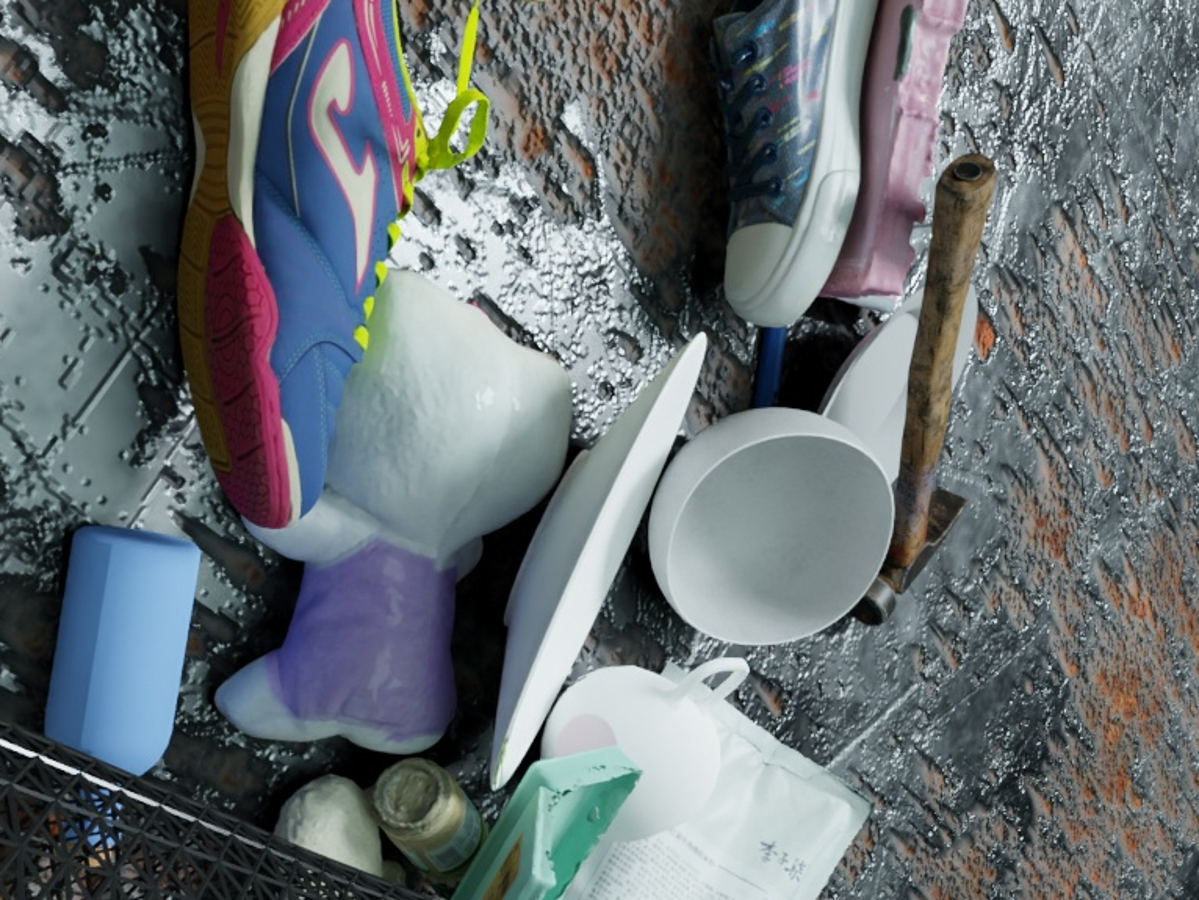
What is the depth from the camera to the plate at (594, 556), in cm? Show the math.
Edge pixels: (694, 337), (493, 789)
Actual size parallel to the image plane ≈ 23.0 cm
Apparent size = √((694 − 493)² + (789 − 337)²) = 495 px
Focal length ≈ 1440 px
Distance from the camera = focal length × actual size / apparent size = 1440 × 23.0 / 495 = 66.9 cm
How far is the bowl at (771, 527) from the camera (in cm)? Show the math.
Edge pixels: (647, 527), (893, 527)
Actual size parallel to the image plane ≈ 13.5 cm
Apparent size = 893 − 647 = 246 px
Distance from the camera = focal length × actual size / apparent size = 1440 × 13.5 / 246 = 79.0 cm
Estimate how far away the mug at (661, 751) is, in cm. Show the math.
Edge pixels: (542, 748), (721, 748)
Actual size parallel to the image plane ≈ 9.3 cm
Apparent size = 721 − 542 = 179 px
Distance from the camera = focal length × actual size / apparent size = 1440 × 9.3 / 179 = 74.8 cm
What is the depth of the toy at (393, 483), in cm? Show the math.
Edge pixels: (485, 314), (295, 743)
Actual size parallel to the image plane ≈ 20.4 cm
Apparent size = √((485 − 295)² + (743 − 314)²) = 469 px
Distance from the camera = focal length × actual size / apparent size = 1440 × 20.4 / 469 = 62.6 cm
